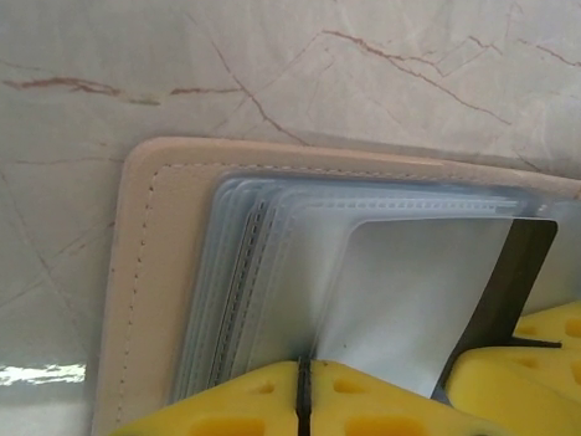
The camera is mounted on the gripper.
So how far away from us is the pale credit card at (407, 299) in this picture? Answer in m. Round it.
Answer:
About 0.10 m from the camera.
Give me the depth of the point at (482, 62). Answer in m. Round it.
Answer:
Estimated at 0.09 m.
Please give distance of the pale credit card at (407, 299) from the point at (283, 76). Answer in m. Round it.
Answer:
0.05 m or so.
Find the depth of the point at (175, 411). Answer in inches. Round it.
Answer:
Approximately 3 in.
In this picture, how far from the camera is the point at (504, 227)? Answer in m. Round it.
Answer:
Estimated at 0.10 m.
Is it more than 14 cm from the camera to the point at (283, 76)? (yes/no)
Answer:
No
